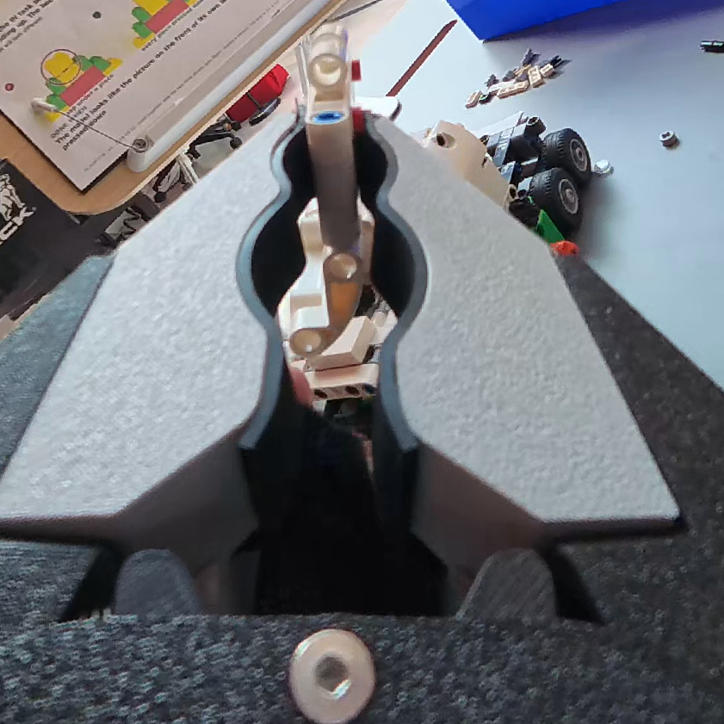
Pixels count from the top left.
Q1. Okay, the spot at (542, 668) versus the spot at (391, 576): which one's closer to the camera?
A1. The spot at (542, 668) sits closer.

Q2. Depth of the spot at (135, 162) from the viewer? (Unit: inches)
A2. It's about 18.9 in away.

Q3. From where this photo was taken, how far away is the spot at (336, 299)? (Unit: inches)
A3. Roughly 5.6 in from the viewpoint.

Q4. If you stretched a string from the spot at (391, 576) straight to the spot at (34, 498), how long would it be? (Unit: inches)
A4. About 6.6 in, straight-line.

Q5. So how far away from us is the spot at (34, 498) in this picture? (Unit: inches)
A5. That's 2.7 in.

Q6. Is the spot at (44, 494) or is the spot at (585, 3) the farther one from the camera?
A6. The spot at (585, 3) is farther.

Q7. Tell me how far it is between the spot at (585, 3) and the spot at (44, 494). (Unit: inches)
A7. Roughly 20.6 in.

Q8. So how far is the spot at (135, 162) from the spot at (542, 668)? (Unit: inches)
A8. Somewhere around 19.2 in.

